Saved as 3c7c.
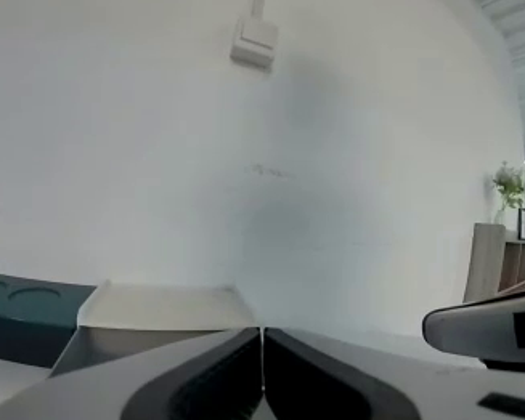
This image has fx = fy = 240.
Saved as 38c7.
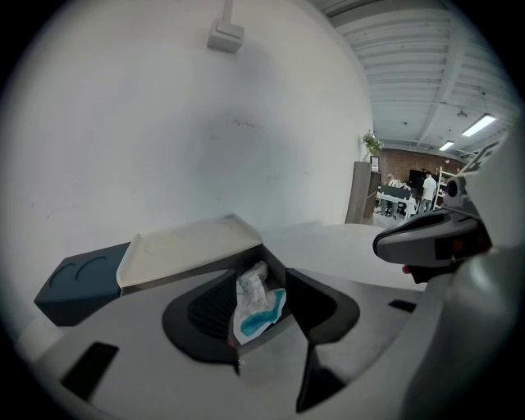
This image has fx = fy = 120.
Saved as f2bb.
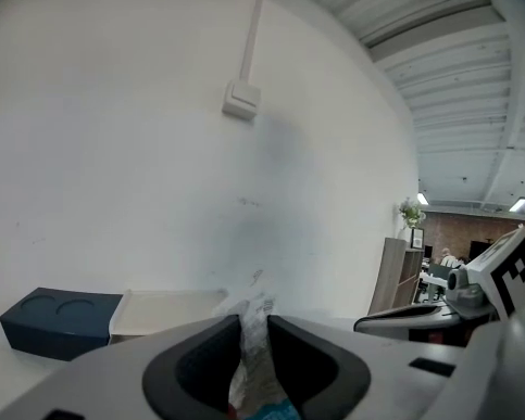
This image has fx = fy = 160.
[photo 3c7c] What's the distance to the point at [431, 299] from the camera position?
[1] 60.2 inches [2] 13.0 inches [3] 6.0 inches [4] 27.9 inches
[4] 27.9 inches
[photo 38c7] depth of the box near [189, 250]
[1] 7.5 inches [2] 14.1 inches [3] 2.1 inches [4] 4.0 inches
[1] 7.5 inches
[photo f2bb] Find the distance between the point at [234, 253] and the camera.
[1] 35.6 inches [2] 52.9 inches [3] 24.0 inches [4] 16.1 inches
[4] 16.1 inches
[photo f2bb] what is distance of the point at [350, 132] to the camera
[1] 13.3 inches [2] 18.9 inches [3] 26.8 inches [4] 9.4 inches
[3] 26.8 inches
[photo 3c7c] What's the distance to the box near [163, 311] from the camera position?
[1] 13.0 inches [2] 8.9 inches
[1] 13.0 inches
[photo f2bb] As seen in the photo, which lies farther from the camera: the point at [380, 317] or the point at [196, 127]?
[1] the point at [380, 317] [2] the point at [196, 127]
[2] the point at [196, 127]
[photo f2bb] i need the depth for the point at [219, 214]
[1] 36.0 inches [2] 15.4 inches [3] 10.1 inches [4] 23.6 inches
[2] 15.4 inches
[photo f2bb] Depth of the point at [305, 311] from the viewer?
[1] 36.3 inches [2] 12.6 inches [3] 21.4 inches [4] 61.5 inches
[3] 21.4 inches
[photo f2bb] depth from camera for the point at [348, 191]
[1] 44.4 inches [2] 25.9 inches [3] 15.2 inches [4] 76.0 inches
[2] 25.9 inches
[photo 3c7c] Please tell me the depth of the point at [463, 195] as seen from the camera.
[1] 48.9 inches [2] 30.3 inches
[2] 30.3 inches
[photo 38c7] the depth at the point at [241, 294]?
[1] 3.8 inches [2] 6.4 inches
[2] 6.4 inches
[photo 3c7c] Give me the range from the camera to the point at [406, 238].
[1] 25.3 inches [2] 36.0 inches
[1] 25.3 inches
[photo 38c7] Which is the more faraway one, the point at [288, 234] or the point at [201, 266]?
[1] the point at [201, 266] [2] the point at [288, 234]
[2] the point at [288, 234]
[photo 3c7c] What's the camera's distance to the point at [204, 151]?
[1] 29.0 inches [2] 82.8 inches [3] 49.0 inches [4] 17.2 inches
[4] 17.2 inches
